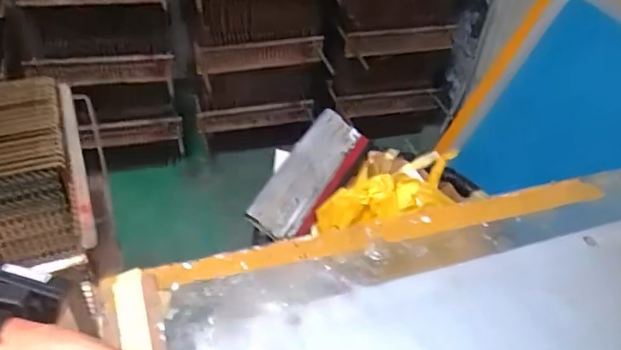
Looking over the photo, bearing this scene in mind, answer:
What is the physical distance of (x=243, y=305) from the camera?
1.645ft

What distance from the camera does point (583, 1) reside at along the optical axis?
1.369 meters

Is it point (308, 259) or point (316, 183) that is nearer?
point (308, 259)

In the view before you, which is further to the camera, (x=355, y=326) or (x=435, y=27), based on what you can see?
(x=435, y=27)

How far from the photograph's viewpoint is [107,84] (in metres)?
1.593

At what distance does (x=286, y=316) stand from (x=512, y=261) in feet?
0.852

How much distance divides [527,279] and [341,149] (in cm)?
61.5

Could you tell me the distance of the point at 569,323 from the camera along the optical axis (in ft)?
1.721

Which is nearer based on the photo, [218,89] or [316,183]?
[316,183]

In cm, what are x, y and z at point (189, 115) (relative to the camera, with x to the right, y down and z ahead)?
(-41.7, -20.6, 179.2)

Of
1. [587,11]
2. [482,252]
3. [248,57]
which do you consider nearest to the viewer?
[482,252]

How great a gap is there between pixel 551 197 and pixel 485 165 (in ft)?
3.643

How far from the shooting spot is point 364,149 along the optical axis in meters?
1.139

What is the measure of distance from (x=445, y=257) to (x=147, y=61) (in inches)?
49.43

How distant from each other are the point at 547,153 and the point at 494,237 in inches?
48.00

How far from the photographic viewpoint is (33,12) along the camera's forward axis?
1.374m

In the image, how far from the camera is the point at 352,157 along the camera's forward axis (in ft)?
3.710

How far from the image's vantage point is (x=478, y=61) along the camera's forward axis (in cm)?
210.5

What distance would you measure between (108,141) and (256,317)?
141.0 centimetres

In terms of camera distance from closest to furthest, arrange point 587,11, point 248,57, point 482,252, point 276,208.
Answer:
point 482,252 < point 276,208 < point 587,11 < point 248,57

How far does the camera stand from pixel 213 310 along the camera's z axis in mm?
494

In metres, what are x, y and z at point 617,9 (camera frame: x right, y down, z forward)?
(0.823, -0.444, 1.386)

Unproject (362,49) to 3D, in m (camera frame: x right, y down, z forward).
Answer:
(0.187, -0.452, 1.863)
